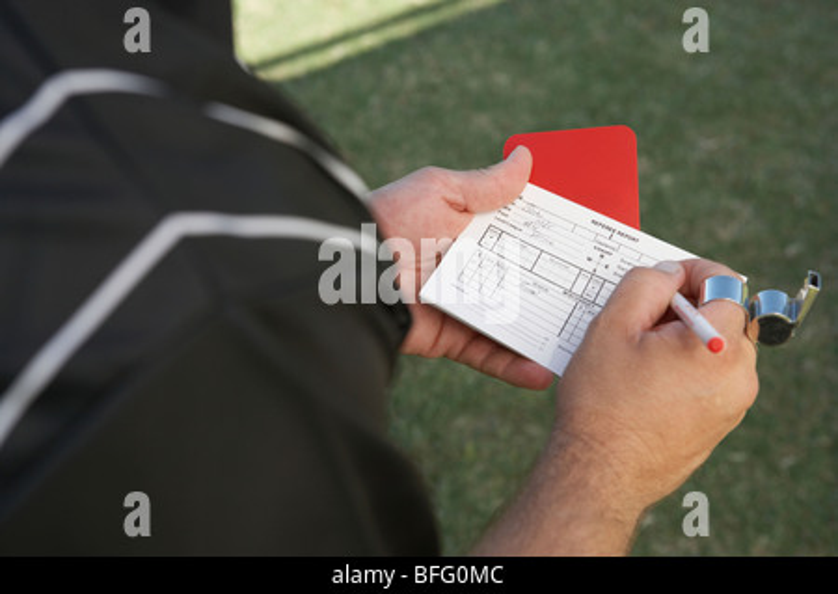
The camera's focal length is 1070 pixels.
Distance from camera: which is greater, the pen or the printed form on notepad?
The printed form on notepad.
Is the red card less than 10 inches out from the lens?
No.
Which of the silver whistle near (766,306) and the point at (168,86) is at the front, depth-wise?
The point at (168,86).
From the pen near (697,323), how far is the silver whistle near (766,306)? No need to be exact.
2 inches.
How far is the point at (4,267) from where the picture was taken? No need to be exact.
15 inches.
What distance is there between the red card near (587,168) and the printed form on notepad near (539,272)? No need to be exact.
3 inches.
which of the point at (589,412) and the point at (468,297) does the camera see from farther away
The point at (468,297).
